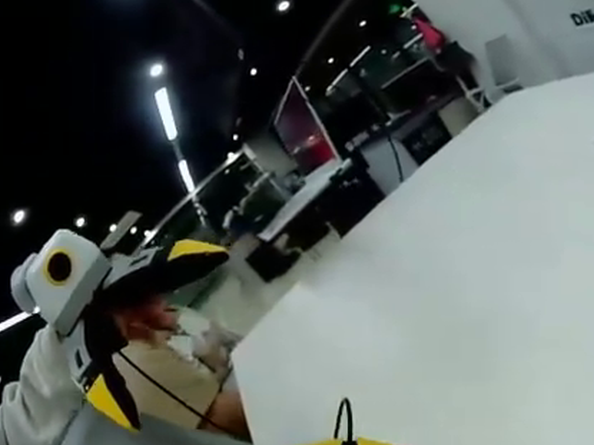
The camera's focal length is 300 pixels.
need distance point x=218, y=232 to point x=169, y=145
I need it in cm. It's about 147.8 centimetres.
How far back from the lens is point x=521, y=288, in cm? Maybe 19.0 centimetres.
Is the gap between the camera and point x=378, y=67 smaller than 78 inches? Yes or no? No.
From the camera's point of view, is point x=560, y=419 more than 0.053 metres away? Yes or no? Yes.
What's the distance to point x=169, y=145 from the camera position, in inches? 145.2 inches, roughly.
